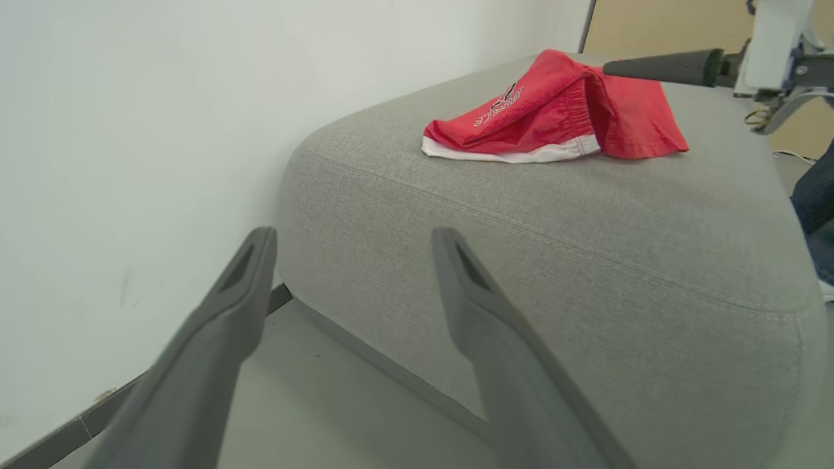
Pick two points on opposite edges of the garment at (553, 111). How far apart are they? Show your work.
True span ≈ 11.2 cm
Endpoints: (551, 50), (555, 160)
Apparent span = sqrt((555 - 551)^2 + (160 - 50)^2) = 110 px
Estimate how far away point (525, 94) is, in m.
0.379
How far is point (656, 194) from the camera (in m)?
0.336
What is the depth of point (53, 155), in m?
0.350
